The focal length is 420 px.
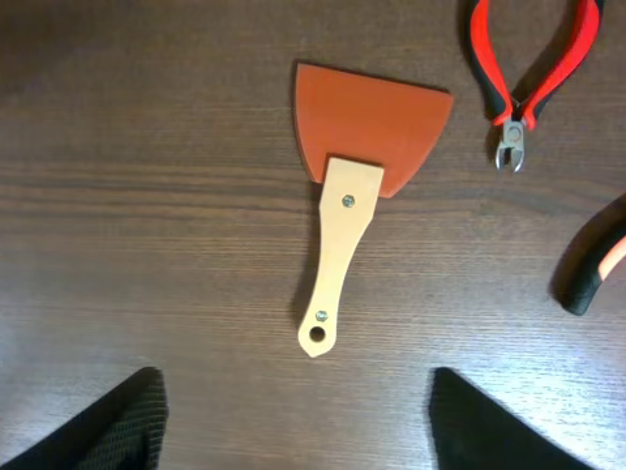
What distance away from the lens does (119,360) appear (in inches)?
12.03

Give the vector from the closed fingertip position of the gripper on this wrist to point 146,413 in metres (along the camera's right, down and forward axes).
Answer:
(-0.028, 0.002, -0.011)

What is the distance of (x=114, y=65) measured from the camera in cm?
27.7

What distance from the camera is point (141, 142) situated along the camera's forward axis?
0.28 meters

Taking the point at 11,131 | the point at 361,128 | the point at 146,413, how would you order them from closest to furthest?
the point at 146,413
the point at 361,128
the point at 11,131

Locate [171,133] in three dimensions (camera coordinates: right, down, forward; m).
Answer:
(-0.096, -0.068, 0.281)

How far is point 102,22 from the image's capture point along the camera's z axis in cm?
27.4

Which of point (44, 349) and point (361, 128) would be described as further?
point (44, 349)

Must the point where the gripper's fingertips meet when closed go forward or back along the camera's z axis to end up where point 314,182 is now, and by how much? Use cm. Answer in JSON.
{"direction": "forward", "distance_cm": 18.5}

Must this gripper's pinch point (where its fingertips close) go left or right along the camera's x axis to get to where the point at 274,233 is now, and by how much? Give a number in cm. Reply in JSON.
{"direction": "left", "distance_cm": 2.1}

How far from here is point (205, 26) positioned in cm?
27.1

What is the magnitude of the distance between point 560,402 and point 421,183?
175 millimetres

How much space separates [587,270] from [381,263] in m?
0.12

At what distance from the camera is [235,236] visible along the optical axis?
28.8cm

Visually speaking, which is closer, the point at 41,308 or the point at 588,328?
the point at 588,328

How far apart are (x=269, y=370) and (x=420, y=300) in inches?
4.56

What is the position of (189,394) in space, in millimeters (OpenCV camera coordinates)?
(-91, 117, 306)

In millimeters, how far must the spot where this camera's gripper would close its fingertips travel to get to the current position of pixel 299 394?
221

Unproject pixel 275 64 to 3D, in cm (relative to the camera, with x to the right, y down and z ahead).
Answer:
(-2.4, -11.0, 27.2)

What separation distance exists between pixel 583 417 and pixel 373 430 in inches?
5.50

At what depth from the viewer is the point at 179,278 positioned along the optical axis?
0.29m

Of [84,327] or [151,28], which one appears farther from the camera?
[84,327]

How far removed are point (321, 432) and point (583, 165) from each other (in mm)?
248

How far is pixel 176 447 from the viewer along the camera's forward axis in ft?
1.02

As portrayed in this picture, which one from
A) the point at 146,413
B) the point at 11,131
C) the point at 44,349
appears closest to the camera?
the point at 146,413

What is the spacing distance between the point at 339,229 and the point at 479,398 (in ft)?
0.63

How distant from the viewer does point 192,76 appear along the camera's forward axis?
0.903ft
